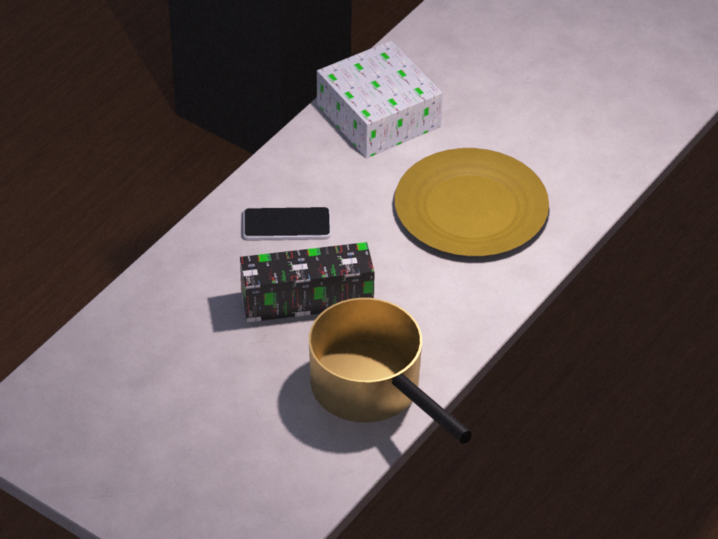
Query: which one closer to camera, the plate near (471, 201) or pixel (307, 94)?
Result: The plate near (471, 201).
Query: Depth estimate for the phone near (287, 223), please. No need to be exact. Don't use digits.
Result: Three hundred seventy-two centimetres.
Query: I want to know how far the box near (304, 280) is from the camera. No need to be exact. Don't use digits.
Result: Three hundred fifty-three centimetres.
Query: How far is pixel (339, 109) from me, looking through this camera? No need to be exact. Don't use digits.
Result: Three hundred eighty-six centimetres.
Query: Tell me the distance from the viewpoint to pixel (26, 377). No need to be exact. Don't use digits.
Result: Three hundred fifty centimetres.
